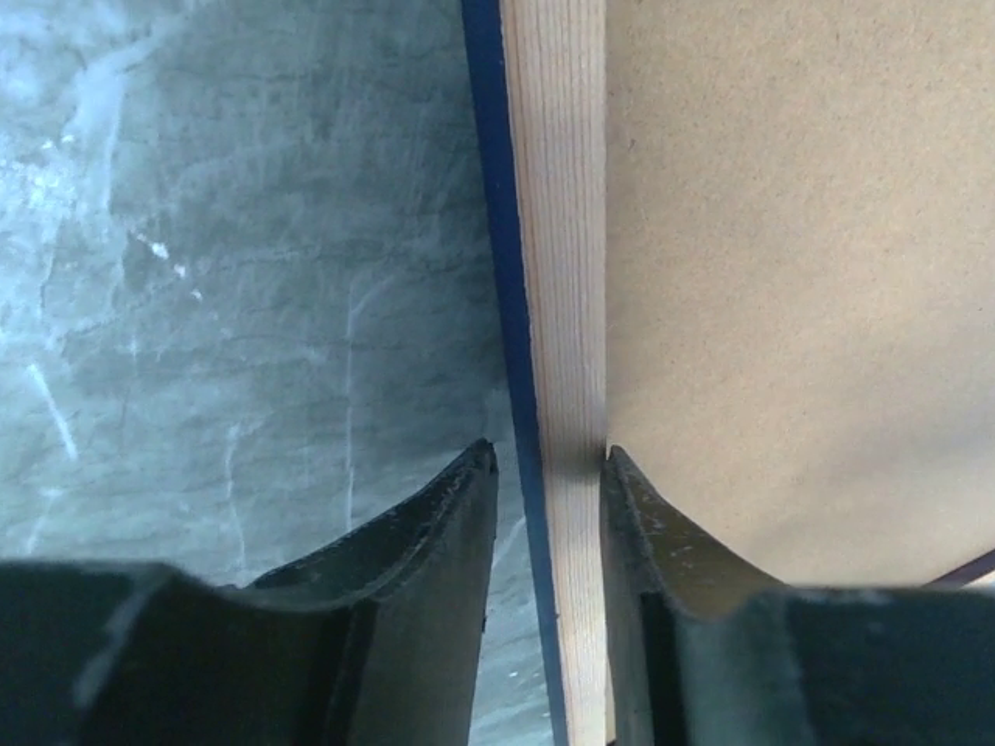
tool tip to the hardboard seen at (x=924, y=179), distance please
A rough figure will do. 10 centimeters
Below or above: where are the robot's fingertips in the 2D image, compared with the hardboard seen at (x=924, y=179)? below
